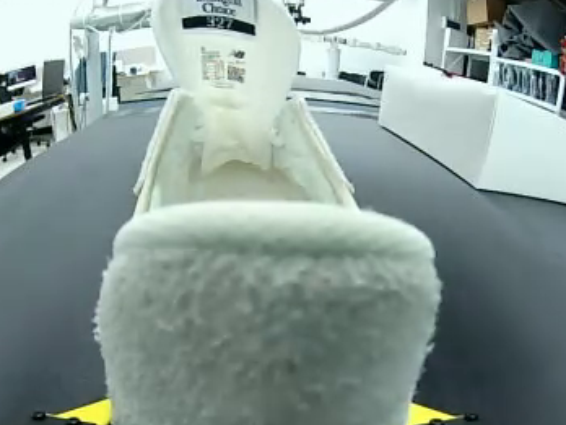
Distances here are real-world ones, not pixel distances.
d(the point at (322, 62), the point at (501, 385)): 160 inches
closest between the point at (322, 62) and the point at (456, 376): the point at (456, 376)
closer: the point at (469, 26) or the point at (501, 385): the point at (501, 385)
line length the point at (444, 355) to the point at (469, 26): 211 inches
farther of the point at (444, 355) and the point at (524, 290): the point at (524, 290)
the point at (153, 74) distance from viewpoint: 150 inches
